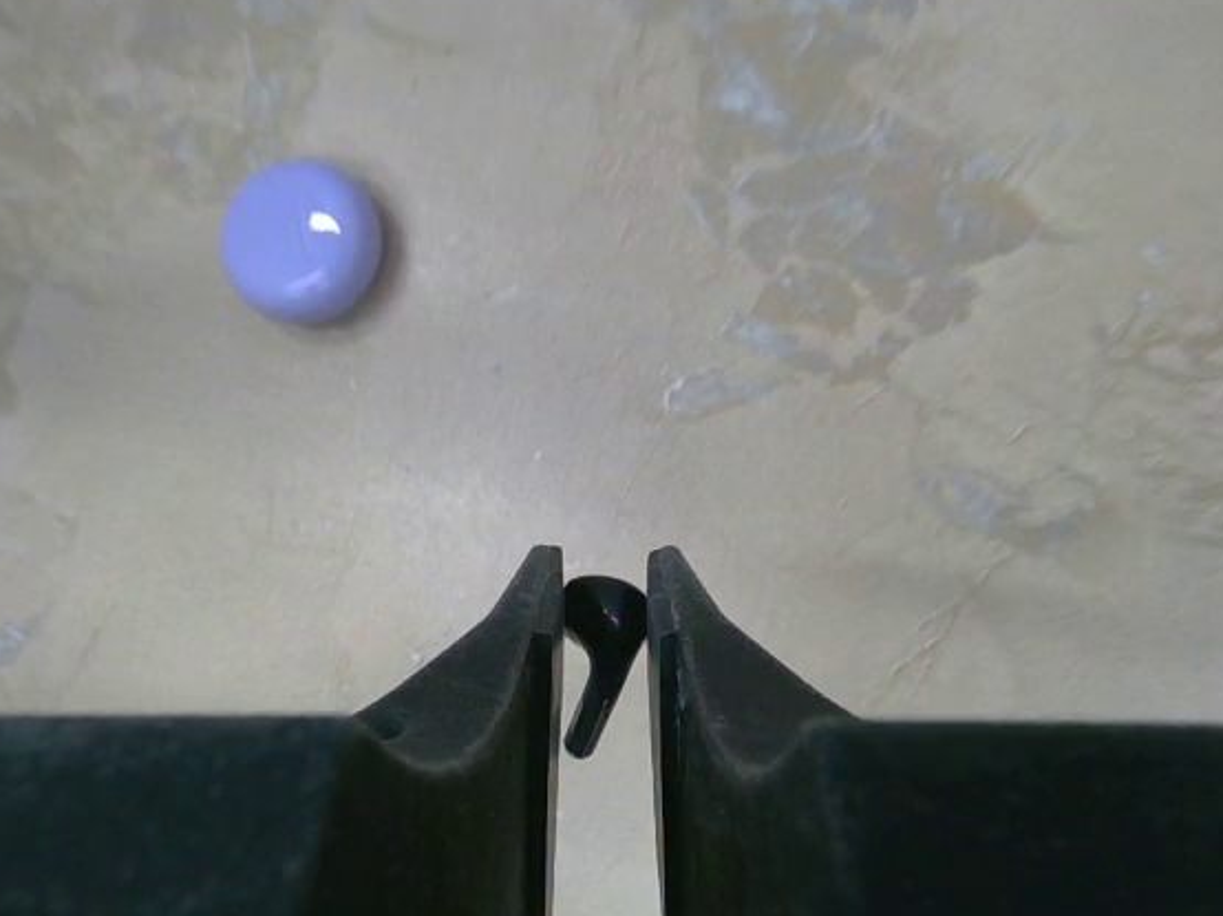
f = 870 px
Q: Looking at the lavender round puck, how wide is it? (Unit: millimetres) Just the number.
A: 48
